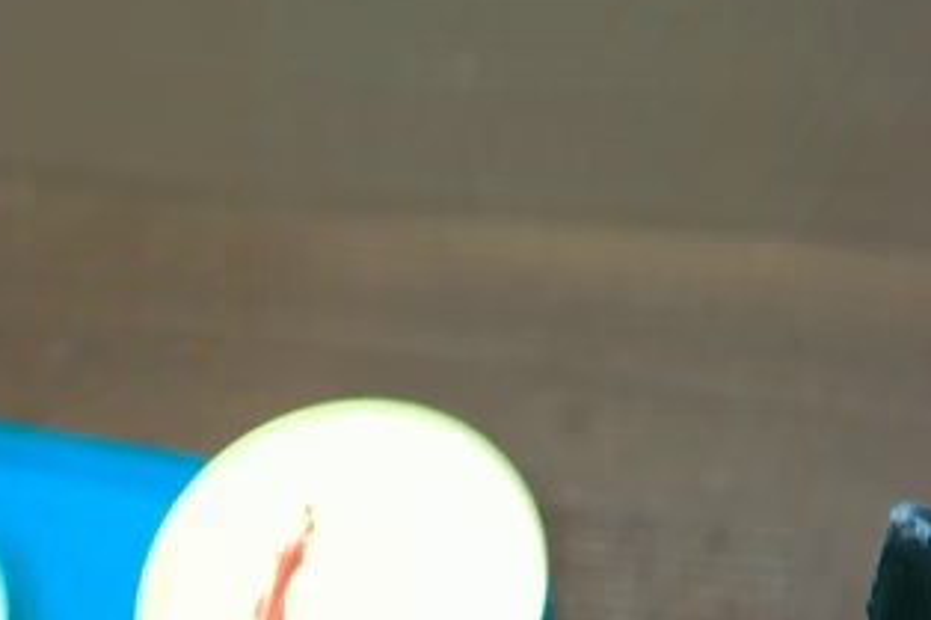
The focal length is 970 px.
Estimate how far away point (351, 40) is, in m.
0.66
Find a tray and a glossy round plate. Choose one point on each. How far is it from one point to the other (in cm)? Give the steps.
Tray: pixel (54, 493), depth ≈ 53.6 cm
Glossy round plate: pixel (345, 565), depth ≈ 46.7 cm
Gap in the image plane ≈ 16.7 cm
Depth gap = 53.6 - 46.7 = 6.9 cm
Straight-line distance = √(gap in the image plane² + depth gap²) = √(16.7² + 6.9²) = 18.1 cm
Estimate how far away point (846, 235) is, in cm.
64.0
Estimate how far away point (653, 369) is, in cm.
58.3
